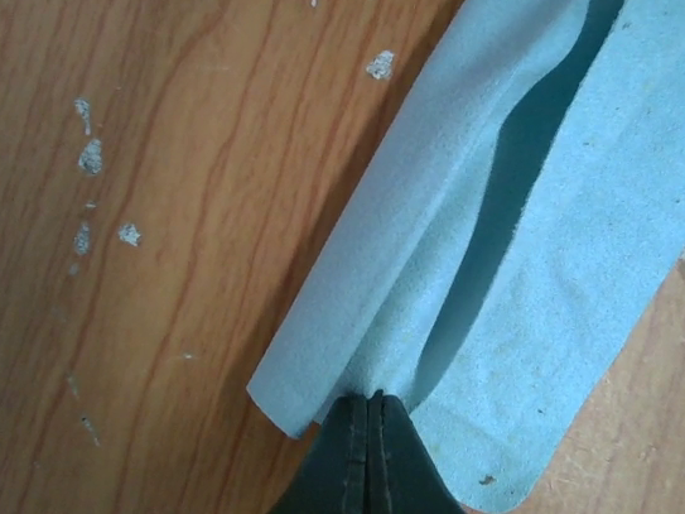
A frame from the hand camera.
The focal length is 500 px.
For this image, is the spot at pixel 230,35 less than 6.6 inches away from the camera? Write 1 for yes and 0 for no.

1

What's the z-distance of the spot at pixel 558,411 from the camera, in inches?

3.8

From the camera, how far is the spot at pixel 181,0, in inches?

3.8

